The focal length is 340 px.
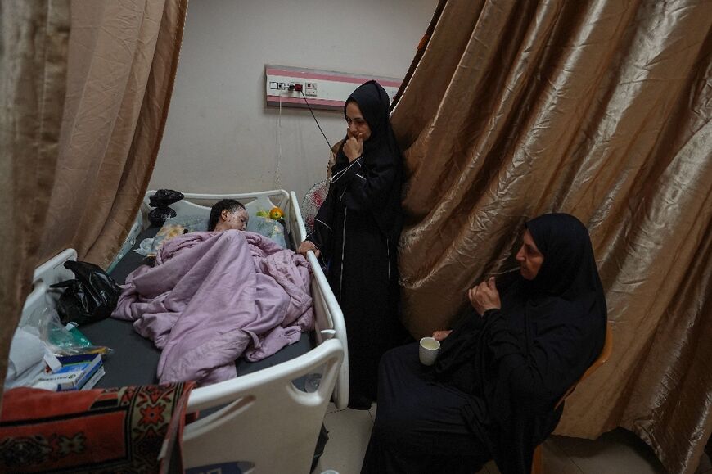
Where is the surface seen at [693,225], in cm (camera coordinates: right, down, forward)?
(115, -4, 115)

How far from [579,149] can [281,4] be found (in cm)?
201

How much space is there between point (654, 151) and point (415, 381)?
1.19 m

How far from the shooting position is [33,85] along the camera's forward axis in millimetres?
437

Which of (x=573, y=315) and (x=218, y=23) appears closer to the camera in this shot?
(x=573, y=315)

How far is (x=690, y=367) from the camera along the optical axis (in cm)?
139

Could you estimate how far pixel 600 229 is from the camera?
4.12 ft

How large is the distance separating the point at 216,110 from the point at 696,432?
302cm

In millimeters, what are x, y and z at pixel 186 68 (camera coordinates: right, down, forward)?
(-1105, -1097, 2191)

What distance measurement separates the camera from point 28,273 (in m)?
0.47

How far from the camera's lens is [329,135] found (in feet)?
8.45

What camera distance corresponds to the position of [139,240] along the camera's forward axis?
6.96 ft

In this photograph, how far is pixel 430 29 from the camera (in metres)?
1.52

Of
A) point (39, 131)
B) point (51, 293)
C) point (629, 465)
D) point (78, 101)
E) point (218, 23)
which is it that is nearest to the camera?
point (39, 131)

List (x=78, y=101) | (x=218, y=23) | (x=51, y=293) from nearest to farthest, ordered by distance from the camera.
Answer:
(x=78, y=101)
(x=51, y=293)
(x=218, y=23)

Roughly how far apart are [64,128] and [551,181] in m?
1.64

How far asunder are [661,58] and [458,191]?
0.70 meters

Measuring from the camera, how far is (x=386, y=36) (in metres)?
2.40

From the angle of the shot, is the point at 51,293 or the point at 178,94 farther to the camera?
the point at 178,94

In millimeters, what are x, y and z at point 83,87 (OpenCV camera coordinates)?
(-859, -472, 1061)

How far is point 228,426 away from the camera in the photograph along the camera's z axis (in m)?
0.88

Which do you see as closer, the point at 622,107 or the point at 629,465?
the point at 622,107

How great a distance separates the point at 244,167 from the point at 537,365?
2.21 metres
